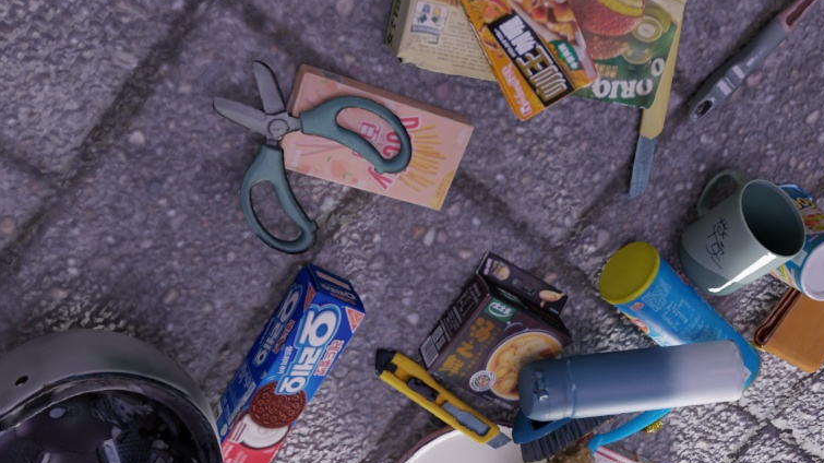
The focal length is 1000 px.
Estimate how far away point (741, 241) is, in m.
0.955
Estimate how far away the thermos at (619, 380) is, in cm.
99.6
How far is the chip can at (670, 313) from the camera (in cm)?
105.4
